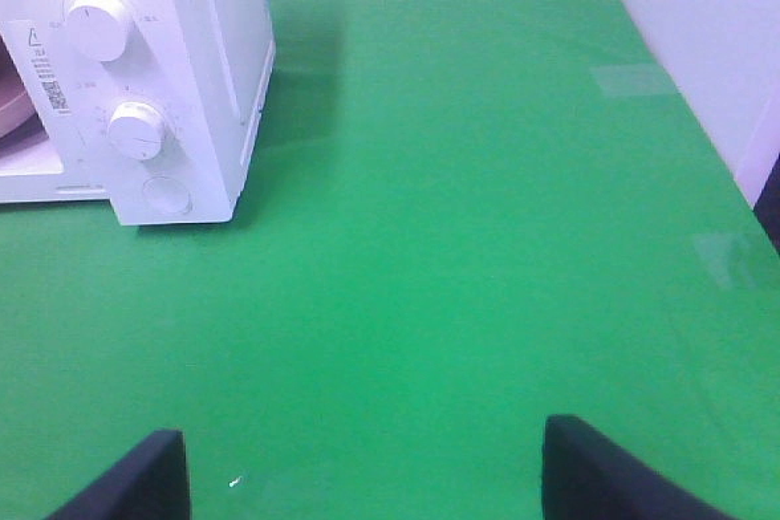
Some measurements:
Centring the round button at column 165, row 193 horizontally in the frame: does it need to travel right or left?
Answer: right
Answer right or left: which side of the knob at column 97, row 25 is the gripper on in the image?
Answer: right
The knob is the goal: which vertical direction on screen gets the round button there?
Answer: up
